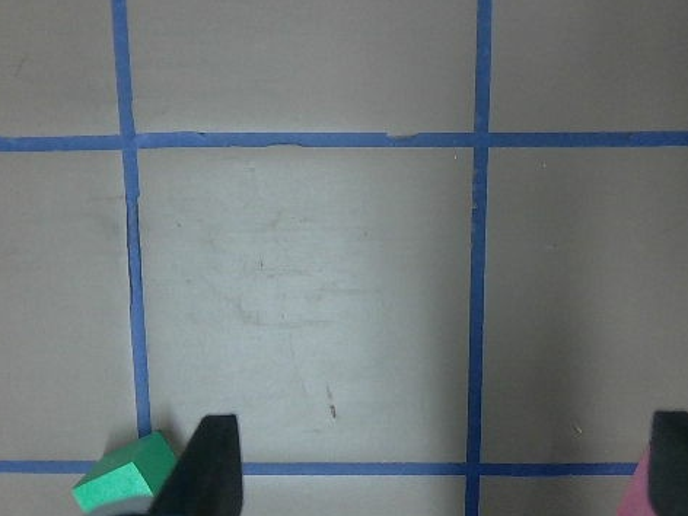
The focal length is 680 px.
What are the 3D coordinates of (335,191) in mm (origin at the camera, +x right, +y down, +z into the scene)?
(-5, -45, 467)

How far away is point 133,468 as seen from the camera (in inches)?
18.09

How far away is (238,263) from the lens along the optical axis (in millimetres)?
481

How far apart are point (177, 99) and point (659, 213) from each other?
1.099 feet

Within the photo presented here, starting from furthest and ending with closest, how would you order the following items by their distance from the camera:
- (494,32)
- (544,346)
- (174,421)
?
(174,421), (544,346), (494,32)

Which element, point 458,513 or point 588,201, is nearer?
point 588,201

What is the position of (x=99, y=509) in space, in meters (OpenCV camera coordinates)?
(-0.159, 0.164, 0.457)

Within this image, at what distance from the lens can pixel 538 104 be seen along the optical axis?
447 millimetres

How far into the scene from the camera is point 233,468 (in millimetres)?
139

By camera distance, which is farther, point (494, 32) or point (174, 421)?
point (174, 421)

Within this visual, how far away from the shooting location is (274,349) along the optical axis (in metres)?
0.49

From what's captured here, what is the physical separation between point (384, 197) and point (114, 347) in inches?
8.65

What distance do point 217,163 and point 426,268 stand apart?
0.522 feet

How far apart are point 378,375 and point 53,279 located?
0.24m

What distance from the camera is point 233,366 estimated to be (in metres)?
0.49

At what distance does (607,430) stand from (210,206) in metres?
0.32

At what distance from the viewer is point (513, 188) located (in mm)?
457

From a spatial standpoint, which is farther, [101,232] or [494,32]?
[101,232]

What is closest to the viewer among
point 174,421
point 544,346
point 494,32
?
point 494,32

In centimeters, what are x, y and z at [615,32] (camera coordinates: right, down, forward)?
(17.8, -14.8, 43.5)

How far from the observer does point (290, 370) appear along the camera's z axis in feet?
1.61

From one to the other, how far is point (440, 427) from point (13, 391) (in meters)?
0.31

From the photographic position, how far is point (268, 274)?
0.48m
